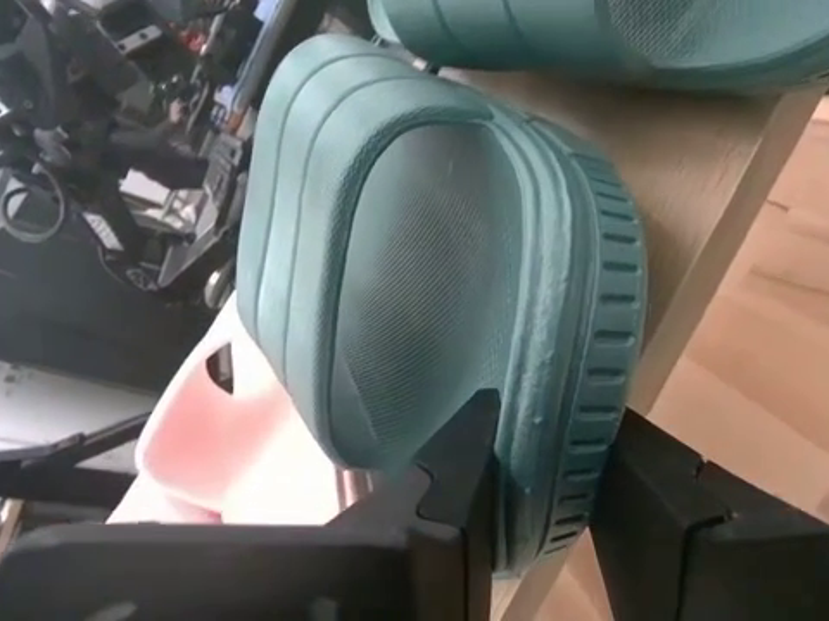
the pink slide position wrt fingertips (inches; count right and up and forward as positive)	[-5.0, -3.6, 3.9]
